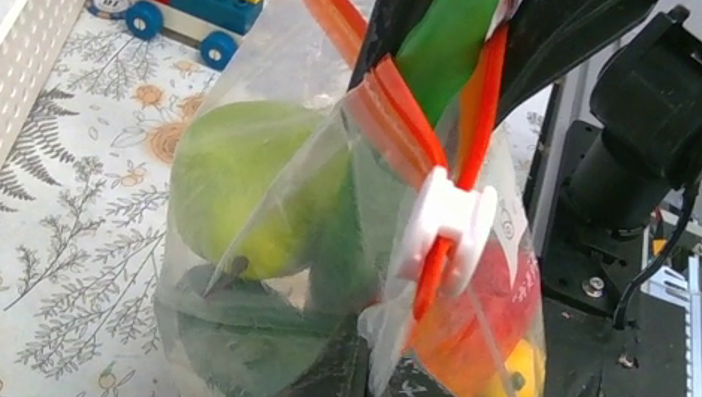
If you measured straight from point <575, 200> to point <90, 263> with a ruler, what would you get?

0.326 m

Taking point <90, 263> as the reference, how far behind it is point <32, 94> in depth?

0.065 m

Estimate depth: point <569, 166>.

0.505 m

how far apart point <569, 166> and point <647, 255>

0.092 m

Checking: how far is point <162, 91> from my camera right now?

0.481 m

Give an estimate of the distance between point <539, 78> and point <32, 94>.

0.373 m

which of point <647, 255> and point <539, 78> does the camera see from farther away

Point <647, 255>

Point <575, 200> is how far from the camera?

0.460 m

